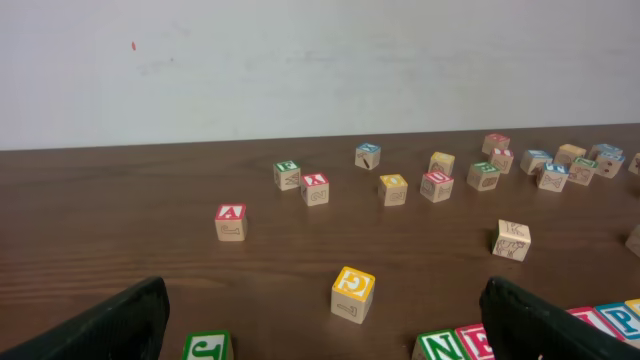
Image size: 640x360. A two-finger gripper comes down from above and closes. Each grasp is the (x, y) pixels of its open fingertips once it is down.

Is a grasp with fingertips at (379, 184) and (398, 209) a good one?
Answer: Yes

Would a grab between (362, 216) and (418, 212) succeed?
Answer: No

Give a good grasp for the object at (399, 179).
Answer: [[372, 197], [409, 194]]

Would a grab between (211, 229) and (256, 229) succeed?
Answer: Yes

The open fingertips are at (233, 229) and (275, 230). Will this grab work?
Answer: No

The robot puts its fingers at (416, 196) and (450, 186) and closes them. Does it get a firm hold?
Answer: Yes

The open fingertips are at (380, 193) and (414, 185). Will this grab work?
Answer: No

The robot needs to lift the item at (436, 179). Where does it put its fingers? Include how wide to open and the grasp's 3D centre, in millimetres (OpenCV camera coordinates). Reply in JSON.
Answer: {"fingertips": [[412, 187], [457, 196]], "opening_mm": 60, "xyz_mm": [156, 15, 448]}

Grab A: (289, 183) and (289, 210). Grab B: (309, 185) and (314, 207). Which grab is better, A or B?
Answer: B

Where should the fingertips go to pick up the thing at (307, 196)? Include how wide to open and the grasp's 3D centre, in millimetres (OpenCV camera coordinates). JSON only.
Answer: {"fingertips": [[295, 198], [333, 192]], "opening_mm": 53, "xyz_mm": [-10, 20, 437]}

